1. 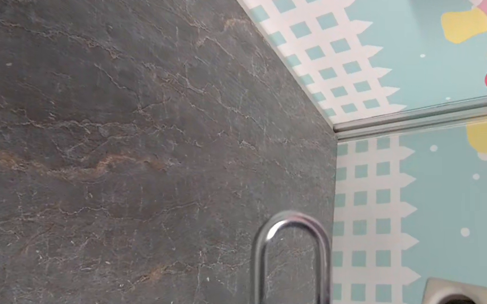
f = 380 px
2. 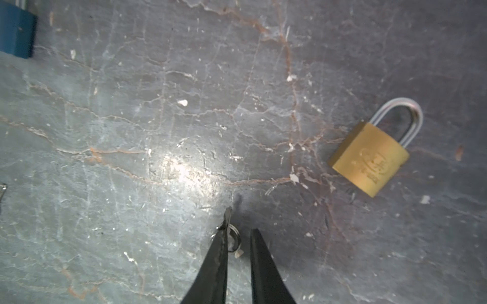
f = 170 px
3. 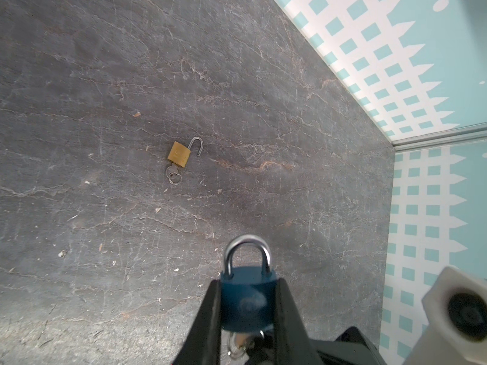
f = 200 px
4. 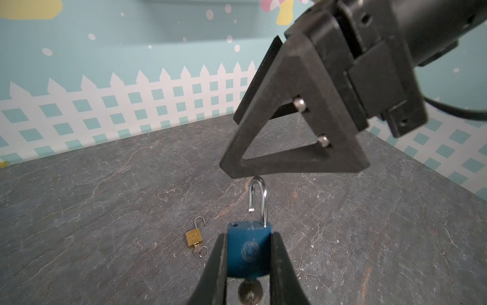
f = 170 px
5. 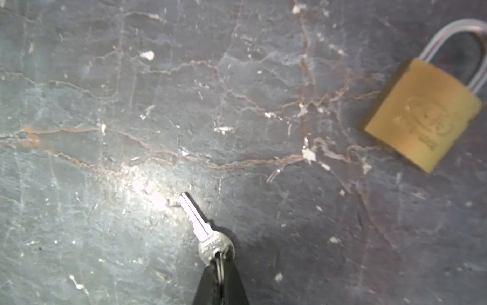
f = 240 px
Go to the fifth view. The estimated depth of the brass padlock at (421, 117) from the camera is 8 centimetres.
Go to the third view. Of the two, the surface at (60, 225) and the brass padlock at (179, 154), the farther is the brass padlock at (179, 154).
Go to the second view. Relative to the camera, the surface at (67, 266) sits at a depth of 12 centimetres.
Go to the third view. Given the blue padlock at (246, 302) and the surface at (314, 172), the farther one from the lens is the surface at (314, 172).
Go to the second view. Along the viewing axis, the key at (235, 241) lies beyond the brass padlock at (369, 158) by 3 centimetres.
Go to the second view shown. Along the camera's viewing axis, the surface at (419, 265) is 9 centimetres out.
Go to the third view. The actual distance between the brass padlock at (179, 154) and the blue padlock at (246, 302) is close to 22 centimetres.
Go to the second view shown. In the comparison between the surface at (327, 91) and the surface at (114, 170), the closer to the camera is the surface at (327, 91).
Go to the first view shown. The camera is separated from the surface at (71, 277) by 32 centimetres.
